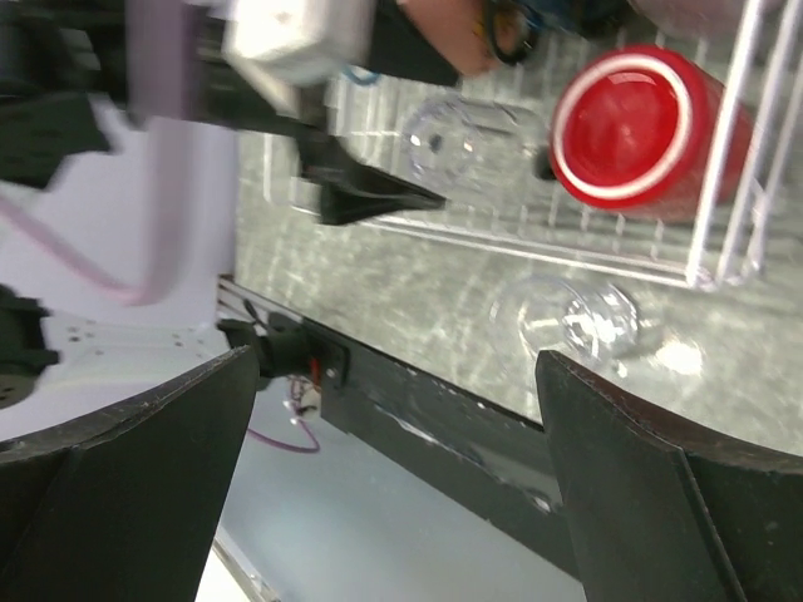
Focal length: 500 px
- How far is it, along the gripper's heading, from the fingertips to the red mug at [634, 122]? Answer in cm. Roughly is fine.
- Estimated 15 centimetres.
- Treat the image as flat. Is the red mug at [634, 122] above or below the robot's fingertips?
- The red mug at [634, 122] appears above the robot's fingertips in the image.
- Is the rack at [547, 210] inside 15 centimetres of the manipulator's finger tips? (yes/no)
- no
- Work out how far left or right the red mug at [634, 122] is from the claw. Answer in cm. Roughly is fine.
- Best guess: 12 centimetres to the right.
